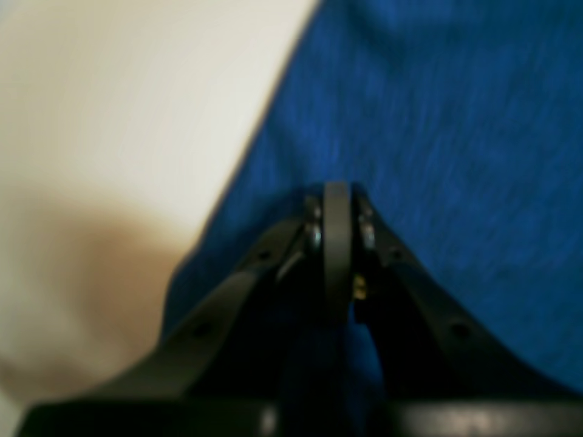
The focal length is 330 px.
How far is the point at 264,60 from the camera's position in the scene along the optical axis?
0.141m

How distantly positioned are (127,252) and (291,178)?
0.076 meters

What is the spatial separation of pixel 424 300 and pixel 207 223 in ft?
0.316

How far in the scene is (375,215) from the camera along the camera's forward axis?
0.330 feet

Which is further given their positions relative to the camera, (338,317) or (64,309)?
(64,309)

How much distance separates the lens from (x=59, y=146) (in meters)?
0.164

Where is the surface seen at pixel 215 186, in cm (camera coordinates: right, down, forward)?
(-3.0, -1.3, 14.0)

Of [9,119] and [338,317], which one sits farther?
[9,119]

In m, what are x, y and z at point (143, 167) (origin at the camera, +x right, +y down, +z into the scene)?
(-0.062, -0.022, 0.150)

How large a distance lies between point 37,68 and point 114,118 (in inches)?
2.14

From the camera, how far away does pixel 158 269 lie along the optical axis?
0.143 meters

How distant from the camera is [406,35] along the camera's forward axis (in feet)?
0.426

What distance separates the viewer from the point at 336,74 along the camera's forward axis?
0.136 meters

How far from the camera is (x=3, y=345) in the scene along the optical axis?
161mm

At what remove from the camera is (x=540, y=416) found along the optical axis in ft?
0.110

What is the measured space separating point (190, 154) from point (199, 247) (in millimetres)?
39

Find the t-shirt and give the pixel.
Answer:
(516, 152)
